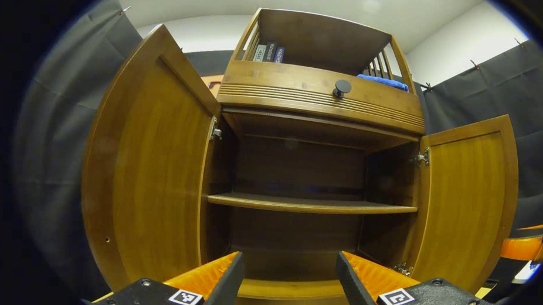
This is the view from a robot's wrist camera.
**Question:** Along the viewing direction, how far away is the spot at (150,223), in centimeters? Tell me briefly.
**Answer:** The spot at (150,223) is at a depth of 17.4 centimeters.

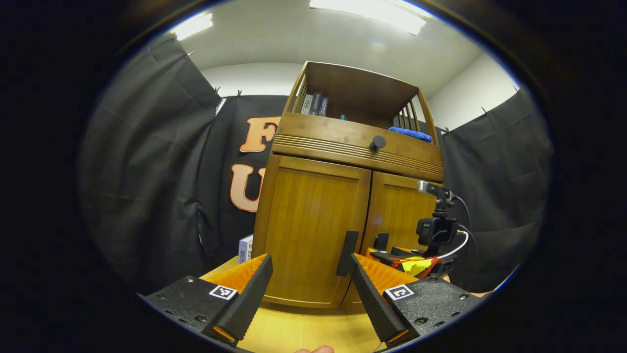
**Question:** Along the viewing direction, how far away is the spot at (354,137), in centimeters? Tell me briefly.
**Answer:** The spot at (354,137) is at a depth of 40.1 centimeters.

